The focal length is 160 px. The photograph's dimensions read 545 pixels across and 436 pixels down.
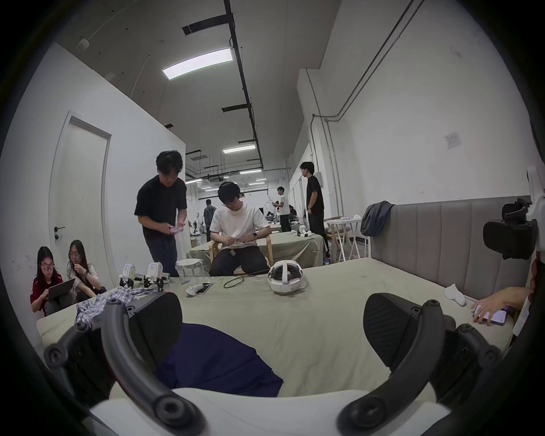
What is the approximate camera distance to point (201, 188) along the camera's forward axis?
762.7 centimetres

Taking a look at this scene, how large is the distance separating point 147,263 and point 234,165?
716.4 cm

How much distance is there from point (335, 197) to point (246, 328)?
12.219ft

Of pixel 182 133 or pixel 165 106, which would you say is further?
pixel 182 133

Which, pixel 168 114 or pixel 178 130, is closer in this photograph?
pixel 168 114

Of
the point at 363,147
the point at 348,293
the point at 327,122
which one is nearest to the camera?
the point at 348,293

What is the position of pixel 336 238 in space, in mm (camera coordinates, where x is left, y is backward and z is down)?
(-1044, -2497, 327)

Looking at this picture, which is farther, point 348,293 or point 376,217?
point 376,217

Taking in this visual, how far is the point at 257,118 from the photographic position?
5.914 meters

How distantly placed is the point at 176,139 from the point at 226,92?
258.7cm

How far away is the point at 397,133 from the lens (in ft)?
5.735

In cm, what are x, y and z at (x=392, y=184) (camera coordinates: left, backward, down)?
(-200.7, -220.5, -57.6)

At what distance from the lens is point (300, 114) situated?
5.795 metres

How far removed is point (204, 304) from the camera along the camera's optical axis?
2.230 ft

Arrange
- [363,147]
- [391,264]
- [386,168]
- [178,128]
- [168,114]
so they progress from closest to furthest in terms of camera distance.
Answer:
[391,264] < [386,168] < [363,147] < [168,114] < [178,128]

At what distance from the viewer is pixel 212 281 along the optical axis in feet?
3.303

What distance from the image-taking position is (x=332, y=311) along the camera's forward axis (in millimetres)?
535

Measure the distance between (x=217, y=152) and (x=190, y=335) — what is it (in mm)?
8984

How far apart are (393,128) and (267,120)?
551.6 centimetres

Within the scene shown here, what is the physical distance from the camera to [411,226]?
2.077 feet

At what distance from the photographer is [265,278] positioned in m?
1.007

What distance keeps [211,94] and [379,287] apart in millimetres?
6178

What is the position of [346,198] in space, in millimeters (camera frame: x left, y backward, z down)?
(-1795, -3667, -481)
